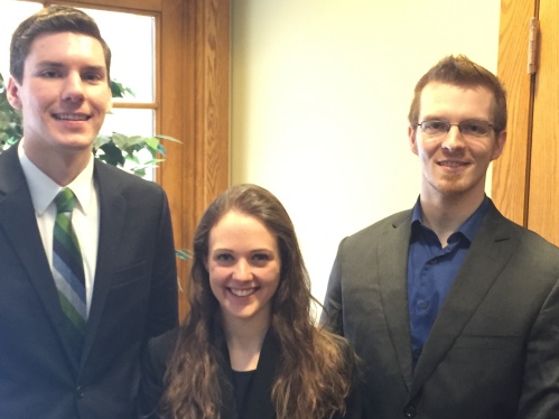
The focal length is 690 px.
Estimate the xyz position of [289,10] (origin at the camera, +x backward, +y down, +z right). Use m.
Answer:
(-2.53, -0.73, 0.04)

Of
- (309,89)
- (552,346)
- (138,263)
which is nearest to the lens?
(552,346)

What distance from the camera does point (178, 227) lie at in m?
2.83

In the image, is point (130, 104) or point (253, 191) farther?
point (130, 104)

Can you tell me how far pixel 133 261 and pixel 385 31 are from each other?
3.81 feet

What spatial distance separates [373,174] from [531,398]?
3.62ft

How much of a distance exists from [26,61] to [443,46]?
1.16m

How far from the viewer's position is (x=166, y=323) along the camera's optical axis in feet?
5.03

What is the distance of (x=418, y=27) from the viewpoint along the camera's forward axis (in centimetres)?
203

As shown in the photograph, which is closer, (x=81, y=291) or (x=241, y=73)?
(x=81, y=291)

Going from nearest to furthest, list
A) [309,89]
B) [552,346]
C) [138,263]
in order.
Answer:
[552,346], [138,263], [309,89]

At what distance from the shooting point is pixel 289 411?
128cm

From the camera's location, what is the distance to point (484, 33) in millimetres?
1829

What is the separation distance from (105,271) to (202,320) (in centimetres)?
21

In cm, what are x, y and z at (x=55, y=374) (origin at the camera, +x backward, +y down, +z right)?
(-130, 31, -43)

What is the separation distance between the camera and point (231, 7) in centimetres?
276

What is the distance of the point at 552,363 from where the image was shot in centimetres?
119

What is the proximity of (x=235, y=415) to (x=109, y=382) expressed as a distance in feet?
0.90

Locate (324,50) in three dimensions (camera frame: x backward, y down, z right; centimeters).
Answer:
(-239, -55, 16)

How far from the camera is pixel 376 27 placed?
7.11 feet

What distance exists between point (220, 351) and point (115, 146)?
1041 millimetres

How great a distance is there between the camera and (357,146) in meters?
2.27
